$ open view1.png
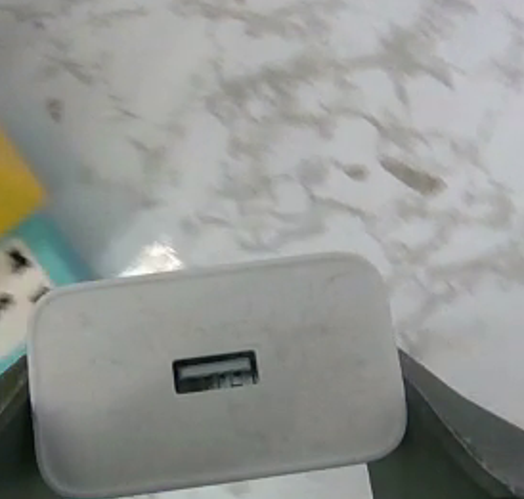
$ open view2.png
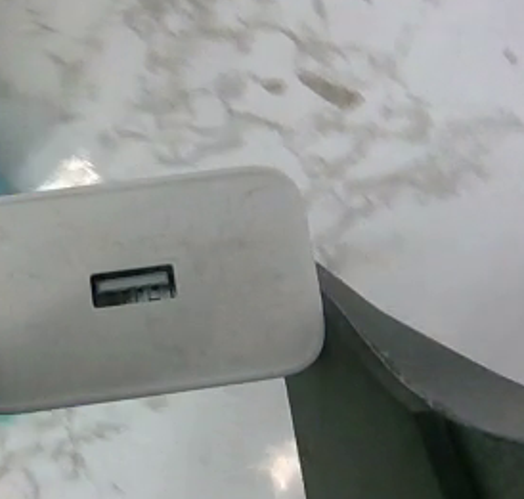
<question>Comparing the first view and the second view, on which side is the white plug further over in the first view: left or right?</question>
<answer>Right</answer>
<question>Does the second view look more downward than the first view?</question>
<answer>Yes</answer>
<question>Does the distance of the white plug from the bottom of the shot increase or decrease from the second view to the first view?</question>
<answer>Decrease</answer>
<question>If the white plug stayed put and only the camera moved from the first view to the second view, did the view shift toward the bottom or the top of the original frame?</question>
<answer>The bottom</answer>
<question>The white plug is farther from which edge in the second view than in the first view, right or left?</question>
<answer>Right</answer>
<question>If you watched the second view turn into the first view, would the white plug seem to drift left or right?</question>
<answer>Right</answer>
